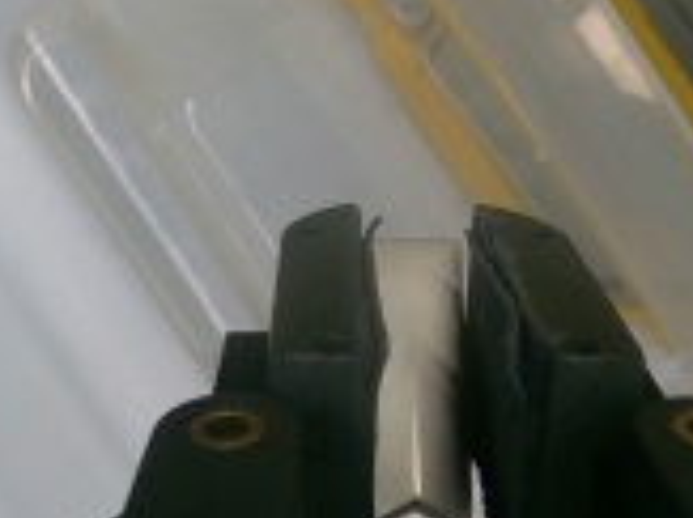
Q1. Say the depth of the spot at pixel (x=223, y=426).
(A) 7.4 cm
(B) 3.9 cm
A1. (A) 7.4 cm

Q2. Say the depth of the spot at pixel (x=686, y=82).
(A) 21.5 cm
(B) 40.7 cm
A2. (A) 21.5 cm

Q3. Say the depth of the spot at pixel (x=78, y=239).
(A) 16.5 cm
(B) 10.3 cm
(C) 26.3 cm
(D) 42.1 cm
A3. (D) 42.1 cm

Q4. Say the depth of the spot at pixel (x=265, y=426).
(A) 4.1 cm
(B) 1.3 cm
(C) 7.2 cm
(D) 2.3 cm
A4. (C) 7.2 cm

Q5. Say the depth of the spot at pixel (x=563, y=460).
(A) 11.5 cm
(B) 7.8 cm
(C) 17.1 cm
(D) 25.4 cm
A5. (B) 7.8 cm

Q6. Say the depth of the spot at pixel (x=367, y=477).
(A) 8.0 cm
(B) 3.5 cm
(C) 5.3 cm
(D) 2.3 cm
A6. (A) 8.0 cm

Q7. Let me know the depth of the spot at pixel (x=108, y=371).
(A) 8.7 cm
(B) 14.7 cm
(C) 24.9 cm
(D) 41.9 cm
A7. (D) 41.9 cm

